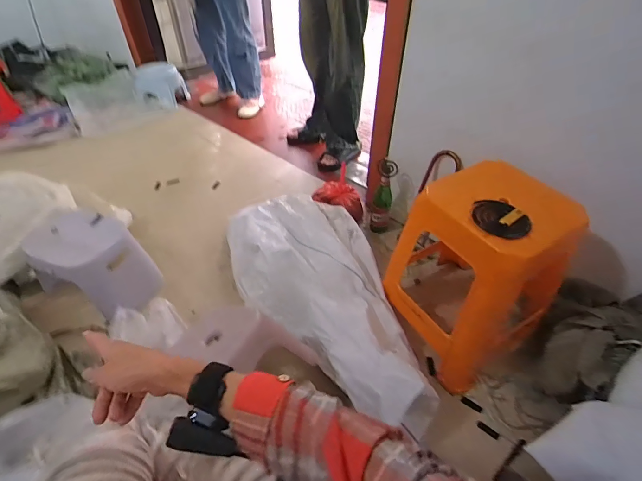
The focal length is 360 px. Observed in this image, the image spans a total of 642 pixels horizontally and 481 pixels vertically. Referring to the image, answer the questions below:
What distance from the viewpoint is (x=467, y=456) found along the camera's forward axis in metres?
0.920

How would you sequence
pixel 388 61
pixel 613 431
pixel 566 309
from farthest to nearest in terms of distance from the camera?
1. pixel 388 61
2. pixel 566 309
3. pixel 613 431

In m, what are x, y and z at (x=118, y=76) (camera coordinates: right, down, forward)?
(-1.323, -1.069, 2.334)

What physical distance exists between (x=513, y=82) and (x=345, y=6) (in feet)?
2.578

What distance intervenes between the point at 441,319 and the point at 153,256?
1051 mm

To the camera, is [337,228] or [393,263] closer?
[393,263]

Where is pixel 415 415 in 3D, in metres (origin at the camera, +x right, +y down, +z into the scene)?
(0.242, 0.446, 0.913)

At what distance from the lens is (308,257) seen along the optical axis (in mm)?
1118

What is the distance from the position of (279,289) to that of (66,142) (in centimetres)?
177.5

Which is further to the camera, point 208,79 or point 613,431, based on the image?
point 208,79

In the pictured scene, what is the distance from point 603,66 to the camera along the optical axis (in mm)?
605

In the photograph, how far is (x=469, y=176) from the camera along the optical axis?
2.992 feet

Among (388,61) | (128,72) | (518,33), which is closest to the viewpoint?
(518,33)

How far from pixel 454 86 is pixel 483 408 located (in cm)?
91.5

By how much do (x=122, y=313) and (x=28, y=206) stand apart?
66.0cm

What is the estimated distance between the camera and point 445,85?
106.2cm

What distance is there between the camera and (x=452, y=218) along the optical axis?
0.797 meters

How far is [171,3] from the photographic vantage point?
2325 millimetres

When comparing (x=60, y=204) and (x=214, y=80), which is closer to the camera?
(x=60, y=204)

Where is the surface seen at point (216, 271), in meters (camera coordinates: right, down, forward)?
(-0.384, 0.116, 1.321)

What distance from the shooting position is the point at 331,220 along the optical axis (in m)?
1.270

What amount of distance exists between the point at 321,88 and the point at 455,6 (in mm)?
922

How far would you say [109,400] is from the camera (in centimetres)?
40.4
